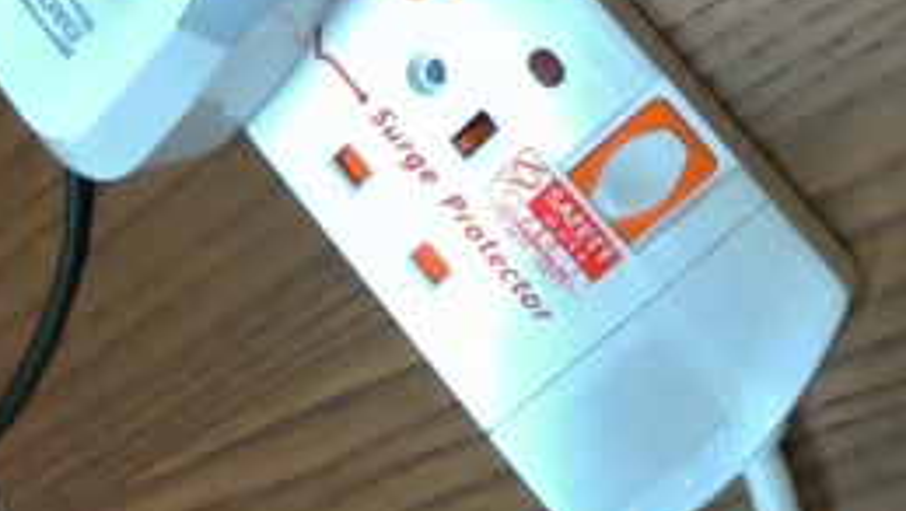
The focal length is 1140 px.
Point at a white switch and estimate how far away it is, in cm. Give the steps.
Position in the image: (648, 166)
Endpoints: (605, 210), (676, 138)
Apparent size = sqrt((676 - 605)^2 + (210 - 138)^2) = 101 px
Actual size ≈ 1.7 cm
Distance from the camera = focal length * actual size / apparent size = 1140 * 1.7 / 101 = 19.2 cm
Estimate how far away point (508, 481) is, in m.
0.23
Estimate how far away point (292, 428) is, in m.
0.24
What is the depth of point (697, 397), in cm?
18.6
